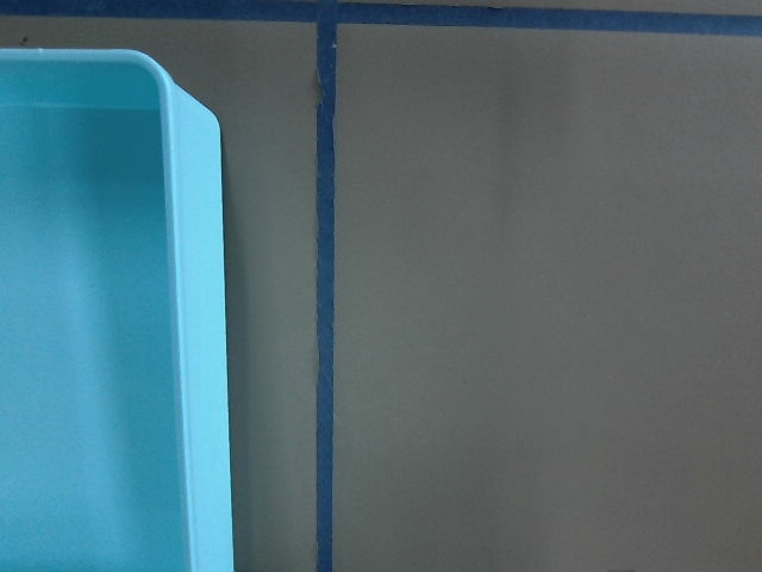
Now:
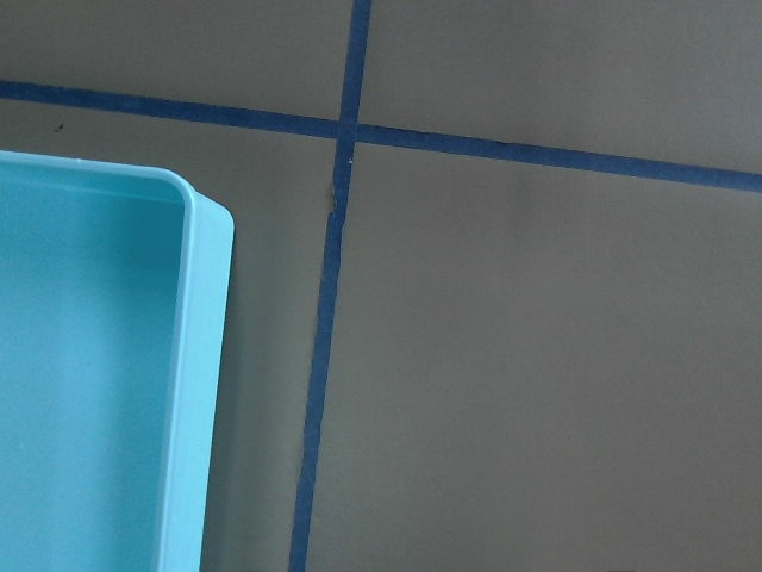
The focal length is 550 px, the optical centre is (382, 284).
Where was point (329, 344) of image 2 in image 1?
[332, 244]
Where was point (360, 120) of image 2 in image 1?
[339, 1]
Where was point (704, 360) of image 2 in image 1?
[719, 223]
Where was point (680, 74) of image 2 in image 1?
out of view
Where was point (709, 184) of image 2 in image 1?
[718, 33]
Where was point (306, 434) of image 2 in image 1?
[319, 336]
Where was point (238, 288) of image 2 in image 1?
[233, 195]
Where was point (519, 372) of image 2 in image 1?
[529, 254]
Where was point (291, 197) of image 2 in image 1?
[275, 91]
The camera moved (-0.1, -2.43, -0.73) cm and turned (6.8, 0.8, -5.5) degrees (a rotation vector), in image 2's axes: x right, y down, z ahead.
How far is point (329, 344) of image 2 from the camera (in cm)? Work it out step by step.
Same point in image 1: (332, 244)
Lens distortion: small
With the camera's turn undone = (332, 244) rotated by (-6.8, -0.8, 5.5) degrees = (325, 304)
Parallax in y = 304 - 344 = -40 px
Pixels from centre = 304 - 284 = 20 px
Depth = (focal length · move down - pixels from centre · move ahead) / parallax = (550 · (-2.43) - 20 · (-0.73)) / (-40) = (-1336.5 - (-14.6)) / (-40) = -1321.9 / (-40) = 33.0 cm
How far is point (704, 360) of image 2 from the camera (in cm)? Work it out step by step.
Same point in image 1: (719, 223)
Lens distortion: small
With the camera's turn undone = (719, 223) rotated by (-6.8, -0.8, 5.5) degrees = (709, 320)
Parallax in y = 320 - 360 = -40 px
Pixels from centre = 320 - 284 = 36 px
Depth = (focal length · move down - pixels from centre · move ahead) / parallax = (550 · (-2.43) - 36 · (-0.73)) / (-40) = (-1336.5 - (-26.28)) / (-40) = -1310.22 / (-40) = 32.8 cm
